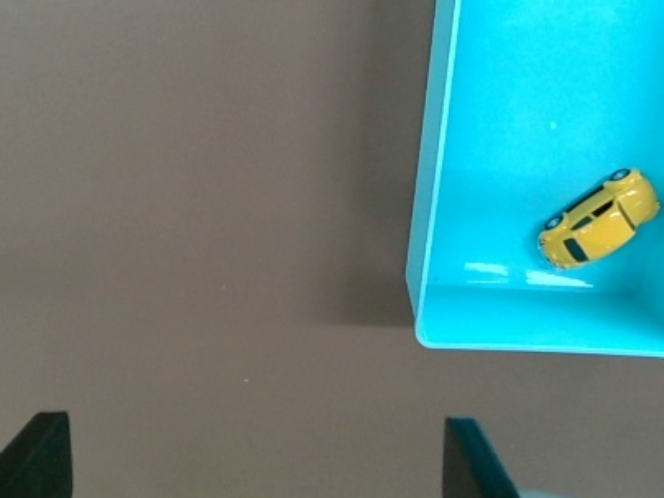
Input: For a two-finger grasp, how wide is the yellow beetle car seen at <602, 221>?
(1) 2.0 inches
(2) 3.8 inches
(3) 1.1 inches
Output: (1) 2.0 inches
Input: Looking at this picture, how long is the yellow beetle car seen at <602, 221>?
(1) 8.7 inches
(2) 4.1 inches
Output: (2) 4.1 inches
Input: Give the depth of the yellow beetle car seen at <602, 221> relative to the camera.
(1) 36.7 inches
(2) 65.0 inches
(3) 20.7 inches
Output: (3) 20.7 inches
